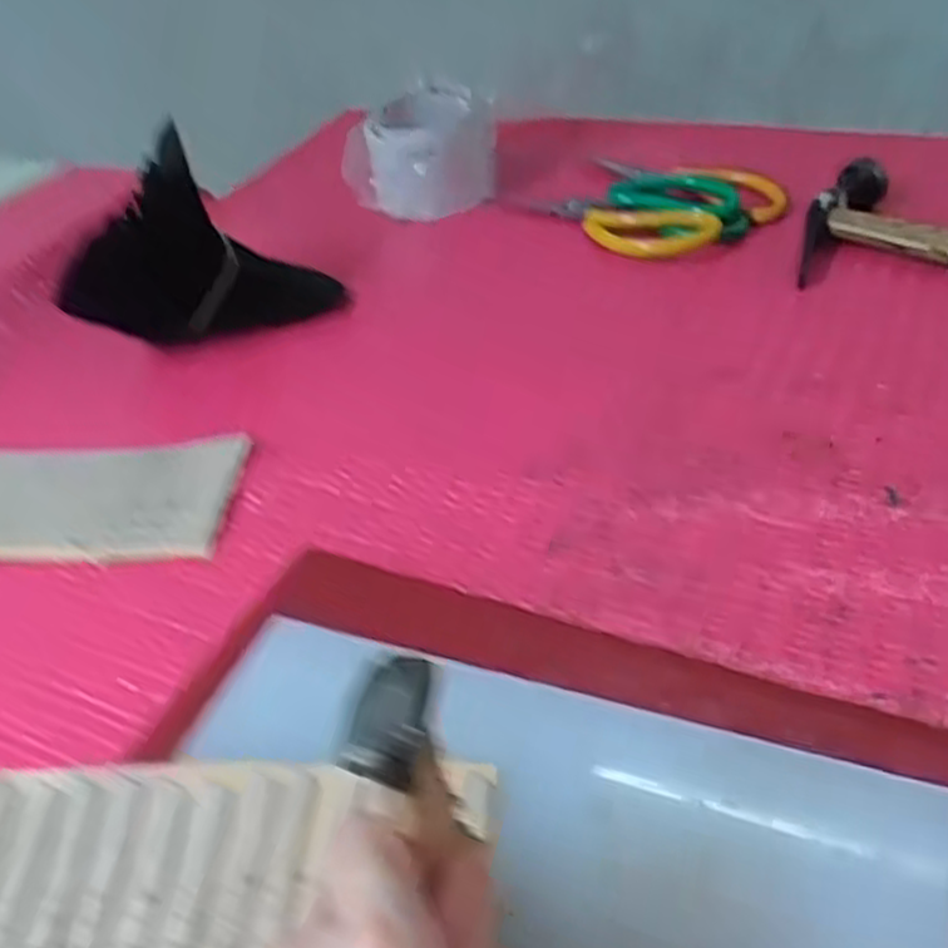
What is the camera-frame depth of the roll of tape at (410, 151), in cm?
73.7
